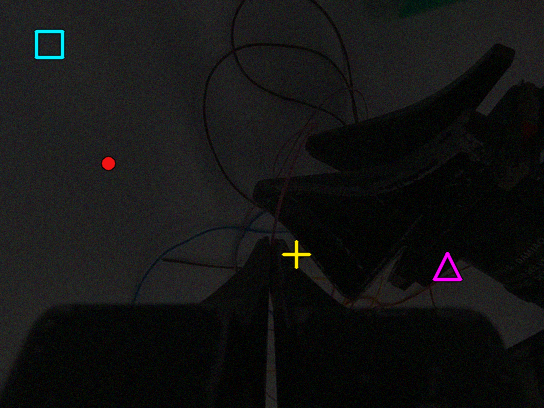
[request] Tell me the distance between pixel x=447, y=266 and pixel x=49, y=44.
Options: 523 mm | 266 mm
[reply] 266 mm
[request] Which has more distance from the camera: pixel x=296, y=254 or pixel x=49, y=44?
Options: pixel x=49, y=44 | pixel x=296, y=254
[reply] pixel x=296, y=254
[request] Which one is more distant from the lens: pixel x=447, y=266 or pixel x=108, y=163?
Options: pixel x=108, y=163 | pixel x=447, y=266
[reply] pixel x=108, y=163
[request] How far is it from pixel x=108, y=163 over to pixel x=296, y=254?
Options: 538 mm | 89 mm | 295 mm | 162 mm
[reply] 162 mm
